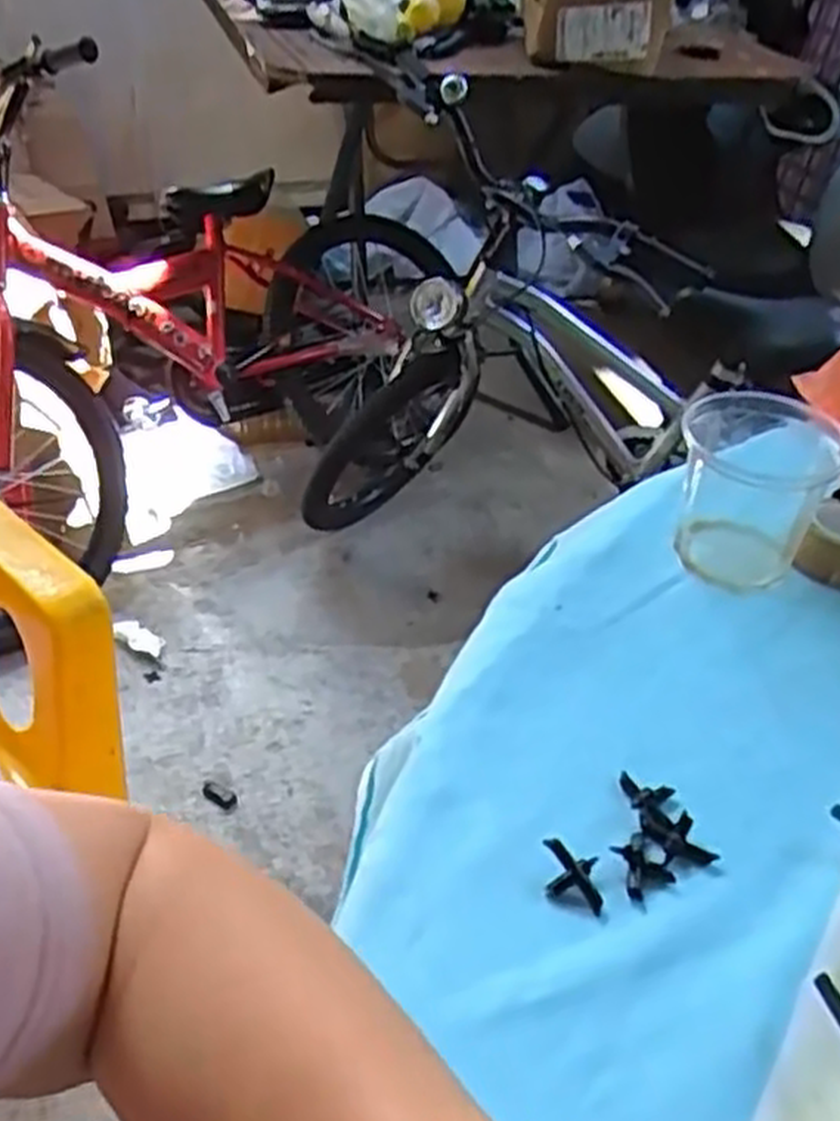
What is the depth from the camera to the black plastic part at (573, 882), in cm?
34.8
